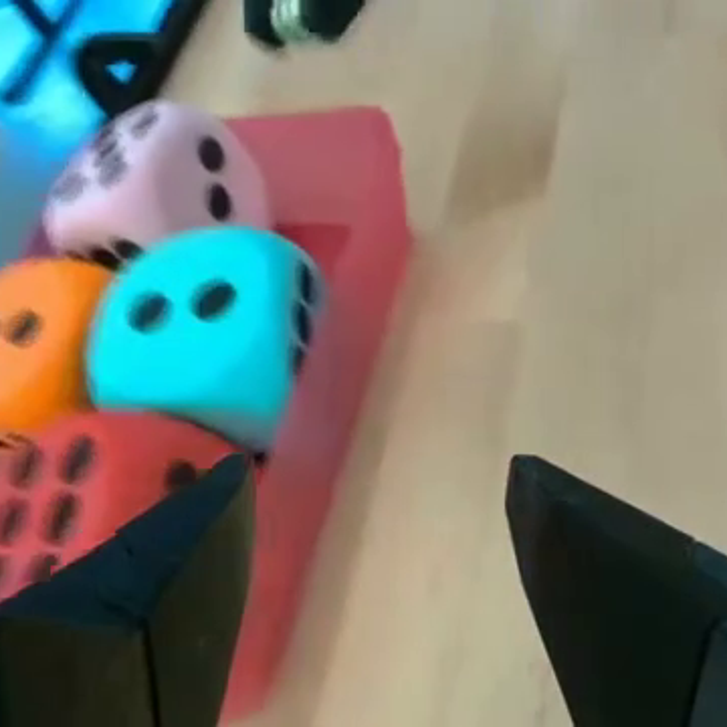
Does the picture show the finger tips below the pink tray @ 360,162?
yes
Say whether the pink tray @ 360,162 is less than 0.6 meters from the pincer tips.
yes
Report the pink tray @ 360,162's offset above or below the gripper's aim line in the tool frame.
up: 0.043 meters
